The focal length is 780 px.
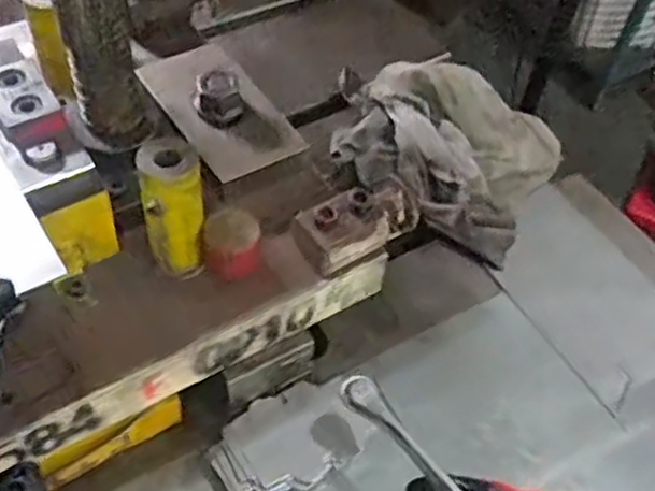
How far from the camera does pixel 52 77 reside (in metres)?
0.64

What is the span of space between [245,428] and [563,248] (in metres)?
0.37

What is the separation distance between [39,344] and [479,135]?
511mm

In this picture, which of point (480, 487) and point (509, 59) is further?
point (509, 59)

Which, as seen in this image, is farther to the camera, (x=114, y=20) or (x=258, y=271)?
(x=258, y=271)

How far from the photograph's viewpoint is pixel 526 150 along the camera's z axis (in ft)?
2.73

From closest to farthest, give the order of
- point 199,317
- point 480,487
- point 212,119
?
point 480,487, point 199,317, point 212,119

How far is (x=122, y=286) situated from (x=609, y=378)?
0.43 m

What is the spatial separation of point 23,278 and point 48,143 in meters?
0.10

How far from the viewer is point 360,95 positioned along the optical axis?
894mm

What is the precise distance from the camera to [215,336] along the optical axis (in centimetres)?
53.7

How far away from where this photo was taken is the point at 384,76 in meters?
0.84

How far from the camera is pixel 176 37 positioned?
75.4 cm

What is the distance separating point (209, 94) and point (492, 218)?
29.9 centimetres

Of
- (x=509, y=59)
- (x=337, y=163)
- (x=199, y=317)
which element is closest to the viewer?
(x=199, y=317)

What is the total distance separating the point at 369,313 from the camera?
69.7cm

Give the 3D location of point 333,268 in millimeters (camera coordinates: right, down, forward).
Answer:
(5, 17, 564)

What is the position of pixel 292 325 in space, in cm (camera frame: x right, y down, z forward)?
(-2.7, 6.1, 59.2)

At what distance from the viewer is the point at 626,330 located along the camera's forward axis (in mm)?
731

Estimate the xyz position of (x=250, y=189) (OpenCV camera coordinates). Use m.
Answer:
(-0.058, -0.042, 0.594)

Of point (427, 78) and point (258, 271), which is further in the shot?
point (427, 78)

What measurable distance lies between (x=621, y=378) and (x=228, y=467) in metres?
0.36

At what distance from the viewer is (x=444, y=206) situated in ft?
2.50
